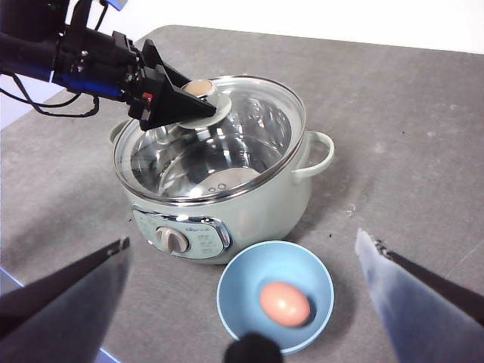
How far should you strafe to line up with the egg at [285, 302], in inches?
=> 1.6 right
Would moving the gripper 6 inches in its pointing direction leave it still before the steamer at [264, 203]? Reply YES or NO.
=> YES
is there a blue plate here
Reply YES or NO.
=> YES
